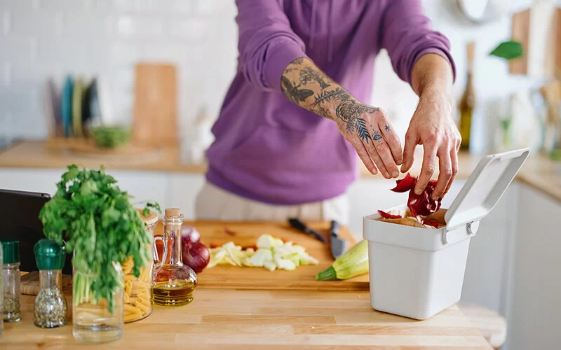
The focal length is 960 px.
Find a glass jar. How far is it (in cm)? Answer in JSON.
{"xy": [141, 282], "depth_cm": 147.7}
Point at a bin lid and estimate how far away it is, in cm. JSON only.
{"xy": [484, 187], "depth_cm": 155.8}
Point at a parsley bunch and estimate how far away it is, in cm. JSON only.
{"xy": [95, 232], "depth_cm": 137.5}
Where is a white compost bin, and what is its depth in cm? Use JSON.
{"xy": [434, 252], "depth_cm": 151.3}
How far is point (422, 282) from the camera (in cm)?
152.7
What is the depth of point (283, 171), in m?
2.226
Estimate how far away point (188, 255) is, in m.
1.703
